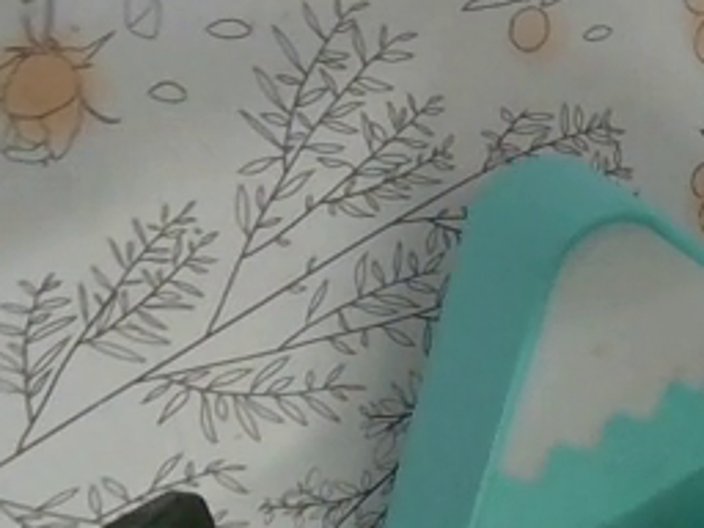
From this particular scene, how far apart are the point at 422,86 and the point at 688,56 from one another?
5.8 cm

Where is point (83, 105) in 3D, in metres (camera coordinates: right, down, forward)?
(-0.046, -0.027, 0.199)

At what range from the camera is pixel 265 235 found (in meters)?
0.209

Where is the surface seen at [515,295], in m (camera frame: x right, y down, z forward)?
(0.027, 0.005, 0.174)

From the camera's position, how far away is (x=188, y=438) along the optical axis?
0.212 m

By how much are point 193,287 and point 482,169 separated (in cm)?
6.1

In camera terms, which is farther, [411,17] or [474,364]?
[411,17]

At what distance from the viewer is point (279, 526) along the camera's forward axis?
0.721 feet

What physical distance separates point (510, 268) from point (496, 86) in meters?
0.052

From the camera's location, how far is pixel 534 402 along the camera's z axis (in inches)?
6.93

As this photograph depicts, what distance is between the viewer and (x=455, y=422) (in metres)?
0.187

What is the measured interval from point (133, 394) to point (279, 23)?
7.4cm

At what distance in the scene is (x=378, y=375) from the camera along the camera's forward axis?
0.219 m

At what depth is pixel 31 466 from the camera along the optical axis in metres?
0.207

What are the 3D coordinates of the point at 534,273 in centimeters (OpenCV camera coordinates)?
(2.9, 0.2, 17.1)

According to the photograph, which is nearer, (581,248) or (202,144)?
(581,248)

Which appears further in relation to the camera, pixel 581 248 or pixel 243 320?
pixel 243 320

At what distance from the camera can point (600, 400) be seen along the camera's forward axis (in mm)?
180

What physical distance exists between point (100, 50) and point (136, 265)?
38mm

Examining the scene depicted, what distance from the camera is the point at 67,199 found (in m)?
0.201

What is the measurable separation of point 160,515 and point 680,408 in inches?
3.77
